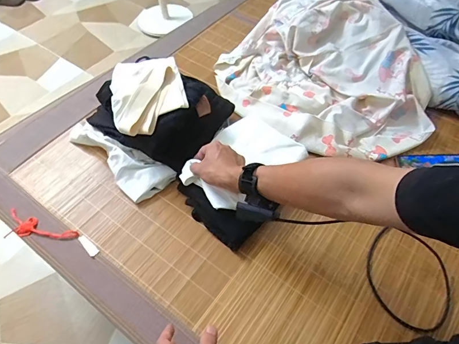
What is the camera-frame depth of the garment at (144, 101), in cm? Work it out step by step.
Opposite edges: (149, 59), (149, 135)
True size across the view ≈ 15.7 cm
Size in pixels = 135 - 59 = 76 px
Focal length ≈ 340 px
Distance = focal length × true size / size in pixels = 340 × 15.7 / 76 = 70.2 cm
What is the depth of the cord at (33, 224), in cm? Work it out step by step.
Opposite edges: (11, 215), (78, 237)
True size across the view ≈ 13.8 cm
Size in pixels = √((78 - 11)² + (237 - 215)²) = 71 px
Distance = focal length × true size / size in pixels = 340 × 13.8 / 71 = 66.1 cm
